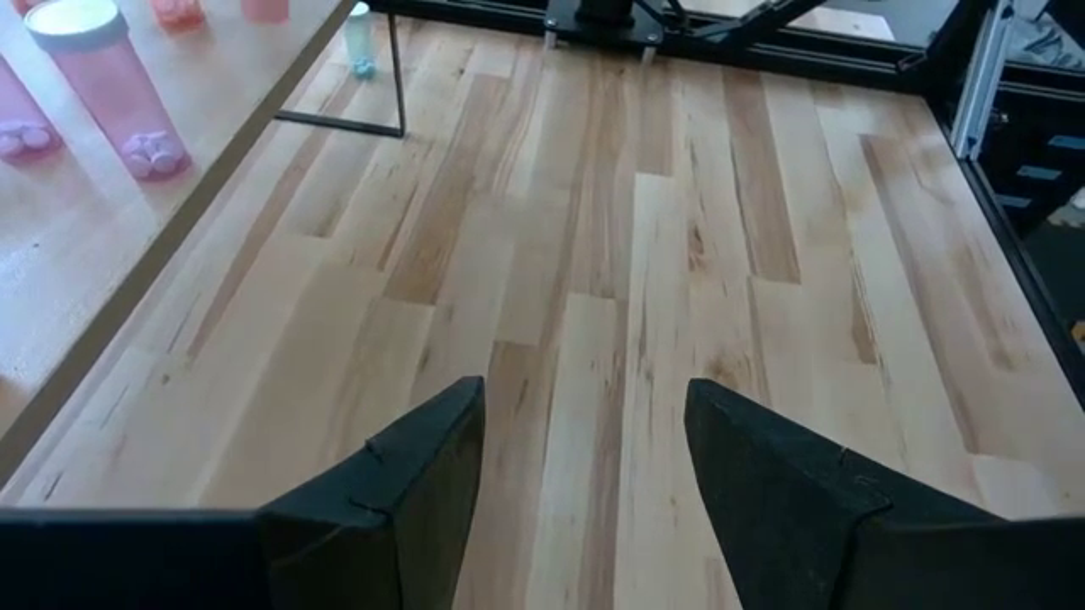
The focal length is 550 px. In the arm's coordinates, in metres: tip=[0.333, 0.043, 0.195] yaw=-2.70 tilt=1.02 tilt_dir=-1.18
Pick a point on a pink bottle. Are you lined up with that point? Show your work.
Pink bottle: at (77, 27)
Going straight down, the gripper lands at: (535, 607)
Offset right in the image ≈ -0.163 m
Offset up in the image ≈ 0.129 m
Image right, in the arm's axes = (cos(yaw), sin(yaw)) = (cos(-2.70), sin(-2.70)) = (-0.904, -0.427)
Image up, in the arm's axes = (-sin(yaw), cos(yaw)) = (0.427, -0.904)
Move = offset right · image right + offset up · image up = -0.163 · (-0.904, -0.427) + 0.129 · (0.427, -0.904) = (0.202, -0.047) m
Goal = tip + move = (0.333, 0.043) + (0.202, -0.047) = (0.535, -0.004) m
Length of the move = √(0.202² + (-0.047)²) = 0.207 m
Lined up (within 0.02 m)? 0.207 ≥ 0.02, so no
